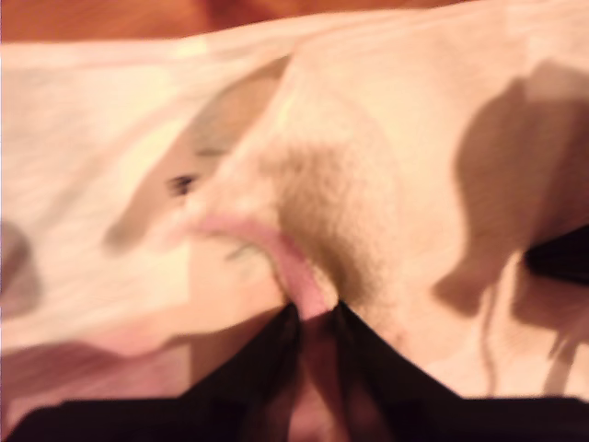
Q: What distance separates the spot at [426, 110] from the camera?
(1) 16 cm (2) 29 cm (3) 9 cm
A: 1
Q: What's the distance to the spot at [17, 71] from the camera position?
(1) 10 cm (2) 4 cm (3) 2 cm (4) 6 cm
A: 1
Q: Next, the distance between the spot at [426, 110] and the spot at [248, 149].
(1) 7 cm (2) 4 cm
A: 1
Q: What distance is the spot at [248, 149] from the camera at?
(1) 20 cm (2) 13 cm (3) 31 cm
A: 2
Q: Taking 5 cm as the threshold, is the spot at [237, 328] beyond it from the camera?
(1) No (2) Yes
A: 2
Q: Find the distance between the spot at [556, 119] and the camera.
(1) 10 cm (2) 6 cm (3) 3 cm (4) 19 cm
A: 4
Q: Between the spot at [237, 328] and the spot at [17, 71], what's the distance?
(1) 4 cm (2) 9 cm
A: 2
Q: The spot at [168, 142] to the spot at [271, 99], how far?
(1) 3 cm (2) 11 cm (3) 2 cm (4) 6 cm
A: 1
